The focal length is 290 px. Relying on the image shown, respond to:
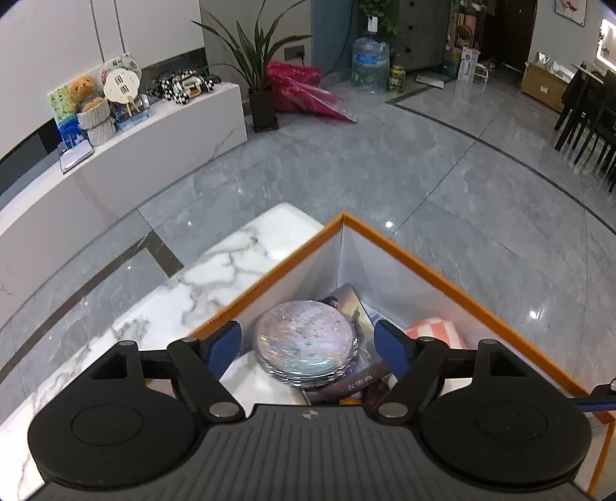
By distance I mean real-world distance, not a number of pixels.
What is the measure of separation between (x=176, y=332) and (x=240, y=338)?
181 millimetres

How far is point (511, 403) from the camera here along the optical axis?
51mm

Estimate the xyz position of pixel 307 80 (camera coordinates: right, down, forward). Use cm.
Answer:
(-1.5, -106.3, 149.4)

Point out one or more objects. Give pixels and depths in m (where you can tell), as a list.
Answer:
- round glittery compact mirror (305, 340)
- dark illustrated book (348, 308)
- orange-rimmed white cardboard box (410, 280): 0.199 m

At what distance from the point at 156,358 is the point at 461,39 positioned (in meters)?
4.642

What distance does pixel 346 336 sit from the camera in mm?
183

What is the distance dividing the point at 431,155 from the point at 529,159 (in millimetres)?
740

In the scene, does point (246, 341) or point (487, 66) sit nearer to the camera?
point (246, 341)

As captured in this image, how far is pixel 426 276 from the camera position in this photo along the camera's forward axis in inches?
7.31

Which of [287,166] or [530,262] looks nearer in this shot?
[530,262]

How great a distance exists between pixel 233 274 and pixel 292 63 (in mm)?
1705

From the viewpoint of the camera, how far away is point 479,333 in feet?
0.564

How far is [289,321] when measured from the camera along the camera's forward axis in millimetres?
191

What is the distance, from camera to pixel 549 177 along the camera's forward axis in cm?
116.7

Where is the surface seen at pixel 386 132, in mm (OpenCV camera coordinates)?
(391, -643, 1339)

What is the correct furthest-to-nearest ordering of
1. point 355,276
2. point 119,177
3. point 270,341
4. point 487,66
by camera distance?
point 487,66 > point 119,177 > point 355,276 > point 270,341

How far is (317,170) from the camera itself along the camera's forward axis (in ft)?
3.678

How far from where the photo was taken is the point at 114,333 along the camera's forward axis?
26.9 centimetres
